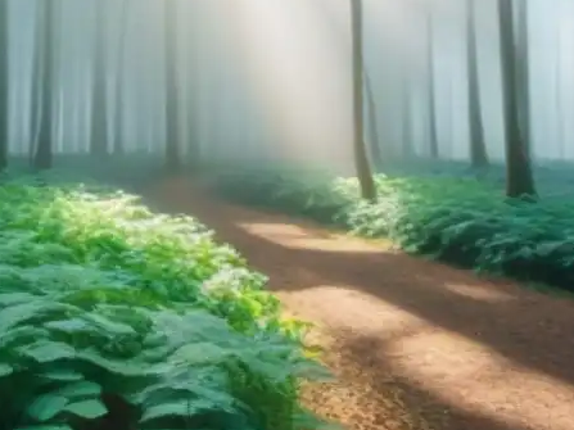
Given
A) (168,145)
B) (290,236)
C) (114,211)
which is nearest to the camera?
(114,211)

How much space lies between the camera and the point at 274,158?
41.0 meters

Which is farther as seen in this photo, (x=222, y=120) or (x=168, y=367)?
(x=222, y=120)

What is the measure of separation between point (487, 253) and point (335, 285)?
96.2 inches

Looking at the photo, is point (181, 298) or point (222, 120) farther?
point (222, 120)

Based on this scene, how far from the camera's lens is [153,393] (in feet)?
10.7

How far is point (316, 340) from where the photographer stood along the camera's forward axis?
261 inches

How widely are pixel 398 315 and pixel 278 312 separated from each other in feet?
5.17

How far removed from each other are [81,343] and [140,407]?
0.58 m

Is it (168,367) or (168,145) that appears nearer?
(168,367)

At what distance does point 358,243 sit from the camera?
484 inches

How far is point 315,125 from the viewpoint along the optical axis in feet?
167

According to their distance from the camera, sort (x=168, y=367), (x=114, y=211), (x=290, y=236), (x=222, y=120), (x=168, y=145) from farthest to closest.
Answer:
(x=222, y=120)
(x=168, y=145)
(x=290, y=236)
(x=114, y=211)
(x=168, y=367)

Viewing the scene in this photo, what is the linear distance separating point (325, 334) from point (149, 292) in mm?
2289

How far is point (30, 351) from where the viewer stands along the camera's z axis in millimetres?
3191

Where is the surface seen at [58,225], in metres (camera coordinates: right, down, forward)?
(-3.00, 0.12, 8.18)

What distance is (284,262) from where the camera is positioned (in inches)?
408

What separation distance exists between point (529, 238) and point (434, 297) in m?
2.18

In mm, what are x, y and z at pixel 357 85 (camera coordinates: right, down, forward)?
(1671, -3167, 15213)

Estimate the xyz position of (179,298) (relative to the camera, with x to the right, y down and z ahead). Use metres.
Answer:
(-0.98, 0.71, 5.78)

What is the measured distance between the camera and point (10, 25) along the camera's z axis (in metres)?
35.5

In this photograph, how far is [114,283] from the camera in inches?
192

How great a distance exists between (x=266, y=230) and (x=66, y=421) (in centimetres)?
1055
